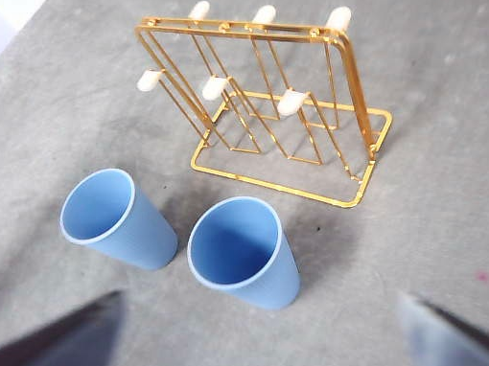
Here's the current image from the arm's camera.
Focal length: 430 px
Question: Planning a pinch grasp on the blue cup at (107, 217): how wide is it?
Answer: about 7.7 centimetres

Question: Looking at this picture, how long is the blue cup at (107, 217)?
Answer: about 11.9 centimetres

